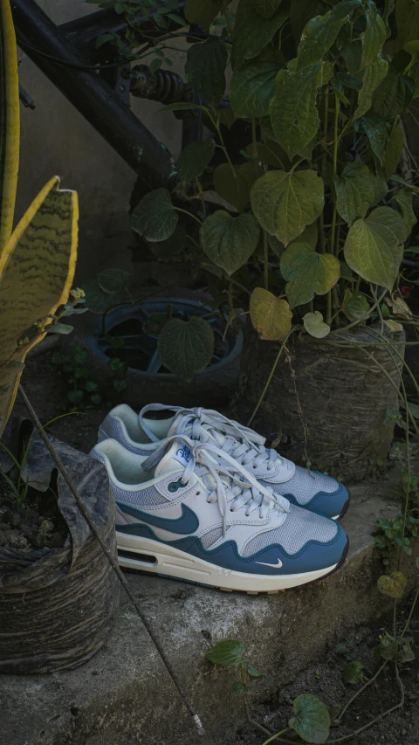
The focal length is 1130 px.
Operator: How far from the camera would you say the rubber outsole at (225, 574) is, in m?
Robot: 1.355 metres.
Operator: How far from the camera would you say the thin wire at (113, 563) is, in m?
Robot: 1.149 metres.
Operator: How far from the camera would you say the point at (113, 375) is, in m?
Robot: 1.813 metres.
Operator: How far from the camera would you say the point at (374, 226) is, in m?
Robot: 1.423 metres.
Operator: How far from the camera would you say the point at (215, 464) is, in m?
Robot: 1.351 metres.
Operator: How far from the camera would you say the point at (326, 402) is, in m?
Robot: 1.543 metres.
